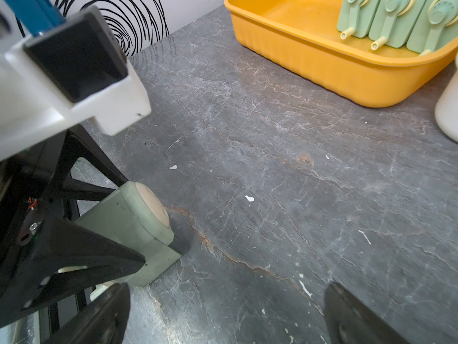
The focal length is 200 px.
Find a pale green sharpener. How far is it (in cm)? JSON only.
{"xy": [353, 22], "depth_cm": 31.8}
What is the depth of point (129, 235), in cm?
15.6
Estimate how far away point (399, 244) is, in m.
0.183
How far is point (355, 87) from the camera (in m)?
0.250
